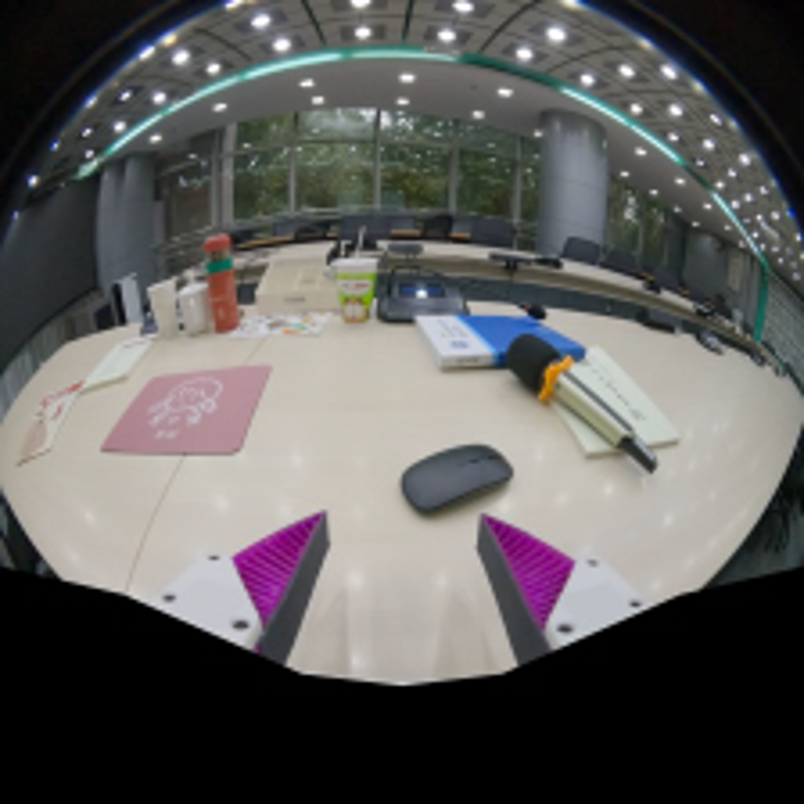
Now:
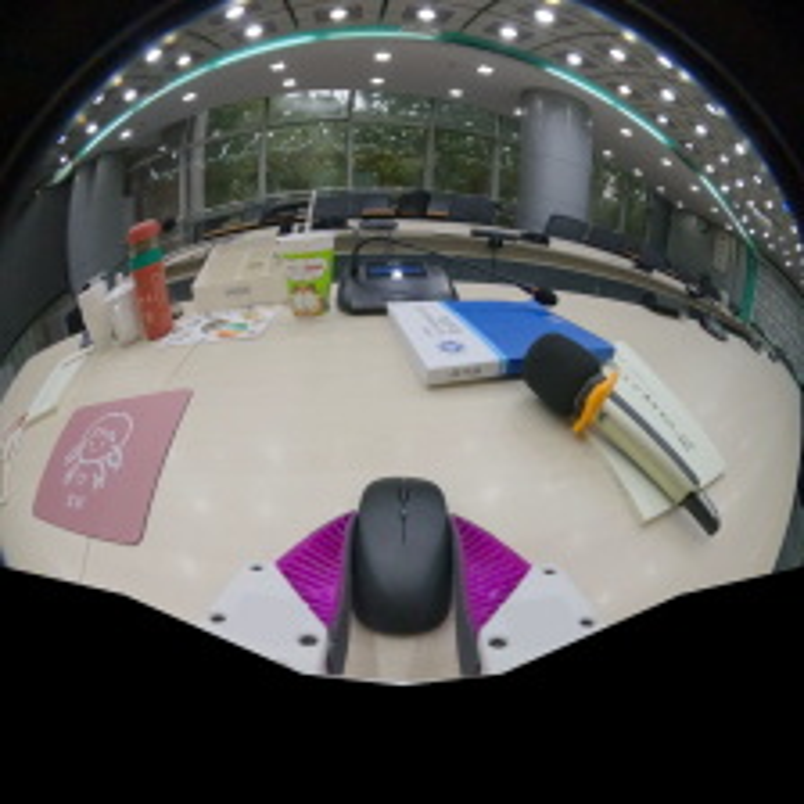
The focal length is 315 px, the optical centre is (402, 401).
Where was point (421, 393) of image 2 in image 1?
[437, 374]
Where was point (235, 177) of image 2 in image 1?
[263, 190]
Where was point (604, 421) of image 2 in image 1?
[559, 390]
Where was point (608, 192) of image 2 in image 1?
[628, 213]
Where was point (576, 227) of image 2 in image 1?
[590, 249]
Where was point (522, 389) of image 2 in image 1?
[507, 374]
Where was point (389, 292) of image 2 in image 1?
[416, 307]
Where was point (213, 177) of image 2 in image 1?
[242, 188]
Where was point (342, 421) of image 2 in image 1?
[384, 386]
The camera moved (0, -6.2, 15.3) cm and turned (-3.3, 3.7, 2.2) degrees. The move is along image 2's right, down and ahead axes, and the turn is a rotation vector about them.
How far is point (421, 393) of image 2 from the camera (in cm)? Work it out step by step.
Match in image 1: (437, 374)
Lens distortion: small
Without the rotation = (437, 374) rotated by (3.3, -3.7, -2.2) degrees = (415, 355)
Disparity in y = 355 − 393 = -38 px
Pixels from centre = 355 − 401 = -46 px
Depth = (focal length × move down − pixels from centre × move ahead) ÷ disparity = (315 × (-6.2) − (-46) × 15.3) ÷ (-38) = (-1953 − (-703.8)) ÷ (-38) = -1249.2 ÷ (-38) = 32.9 cm
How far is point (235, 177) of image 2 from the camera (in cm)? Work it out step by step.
Match in image 1: (263, 190)
Lens distortion: too large to triangulate
Depth by eye ≈ 335.6 cm
